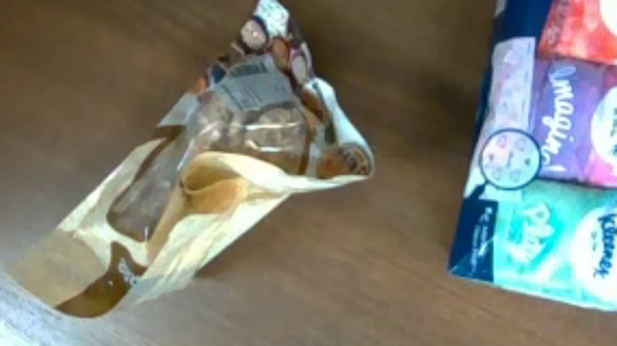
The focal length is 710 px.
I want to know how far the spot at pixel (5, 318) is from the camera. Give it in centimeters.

45.1 cm

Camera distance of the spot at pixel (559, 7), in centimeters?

32.6 cm

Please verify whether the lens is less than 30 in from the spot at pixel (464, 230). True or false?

true

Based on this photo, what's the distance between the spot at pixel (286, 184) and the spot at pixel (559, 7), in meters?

0.150 m

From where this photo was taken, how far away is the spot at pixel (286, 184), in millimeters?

357 mm

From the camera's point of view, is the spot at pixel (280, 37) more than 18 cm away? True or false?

true

